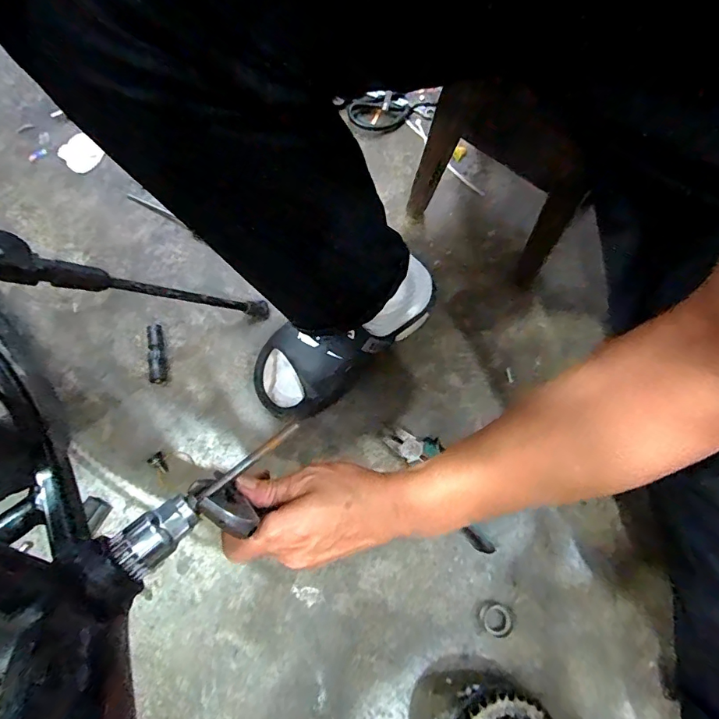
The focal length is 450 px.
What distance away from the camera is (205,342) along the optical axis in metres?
0.63

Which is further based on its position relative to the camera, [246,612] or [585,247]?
[585,247]

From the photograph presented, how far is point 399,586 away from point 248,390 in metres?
0.30

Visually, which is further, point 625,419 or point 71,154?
point 71,154

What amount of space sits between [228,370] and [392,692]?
0.43 m

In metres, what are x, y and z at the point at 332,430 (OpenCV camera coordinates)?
(-0.035, 0.093, 0.587)

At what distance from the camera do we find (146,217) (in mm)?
697

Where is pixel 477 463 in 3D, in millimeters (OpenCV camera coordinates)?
(81, 71, 310)

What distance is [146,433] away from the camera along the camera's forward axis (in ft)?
1.93

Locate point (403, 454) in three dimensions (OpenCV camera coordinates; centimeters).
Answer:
(5.5, 11.8, 56.1)

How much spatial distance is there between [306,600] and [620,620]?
362 millimetres

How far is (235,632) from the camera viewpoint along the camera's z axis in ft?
1.68

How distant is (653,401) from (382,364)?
1.275 feet

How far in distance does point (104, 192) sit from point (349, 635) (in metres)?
0.72

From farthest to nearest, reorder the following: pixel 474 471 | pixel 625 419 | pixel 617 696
1. pixel 617 696
2. pixel 474 471
3. pixel 625 419

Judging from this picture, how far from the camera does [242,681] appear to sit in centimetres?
49.5

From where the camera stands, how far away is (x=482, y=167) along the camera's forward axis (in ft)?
2.39

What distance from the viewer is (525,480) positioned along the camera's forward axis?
0.29 meters

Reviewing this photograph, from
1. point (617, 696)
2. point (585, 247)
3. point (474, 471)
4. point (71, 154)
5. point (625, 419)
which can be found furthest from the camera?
point (71, 154)

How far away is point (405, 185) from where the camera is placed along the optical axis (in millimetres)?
715

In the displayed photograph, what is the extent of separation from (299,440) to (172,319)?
0.26 metres

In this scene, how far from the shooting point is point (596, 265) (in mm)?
640

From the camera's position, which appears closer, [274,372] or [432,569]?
[432,569]
